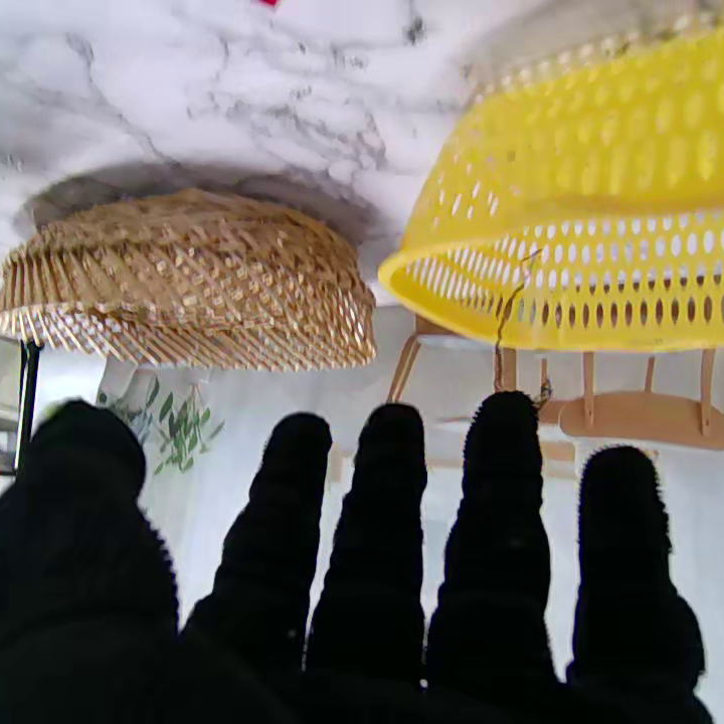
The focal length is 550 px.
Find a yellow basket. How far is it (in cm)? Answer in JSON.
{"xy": [665, 209], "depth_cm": 12.9}
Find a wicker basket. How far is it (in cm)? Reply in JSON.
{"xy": [195, 278], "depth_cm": 28.0}
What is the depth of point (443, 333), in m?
0.775
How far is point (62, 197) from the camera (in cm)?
33.1
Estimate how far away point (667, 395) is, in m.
0.618
